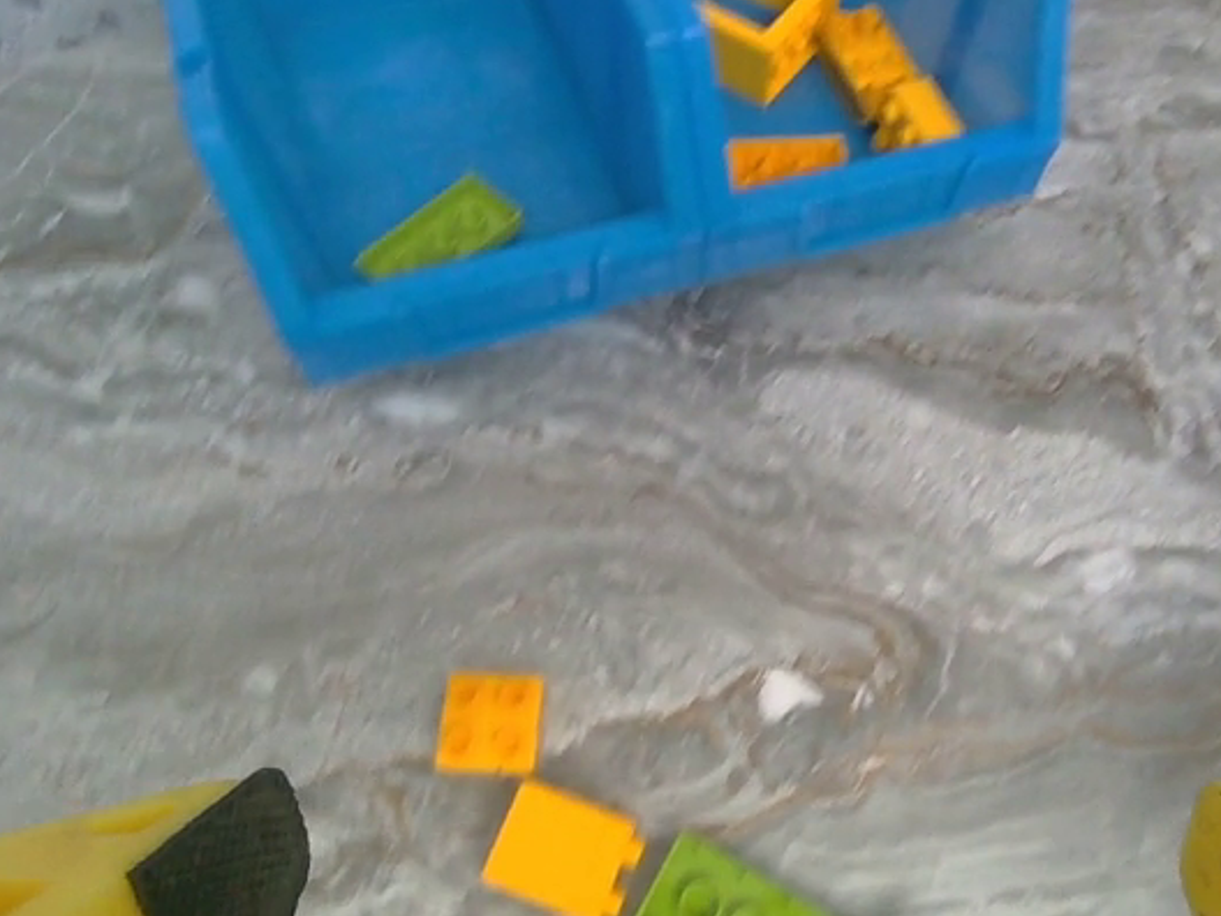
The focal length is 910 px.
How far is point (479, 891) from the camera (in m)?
0.284
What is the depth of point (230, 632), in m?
0.314
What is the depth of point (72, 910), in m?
0.065
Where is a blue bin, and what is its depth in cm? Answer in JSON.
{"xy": [357, 72], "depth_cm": 42.5}
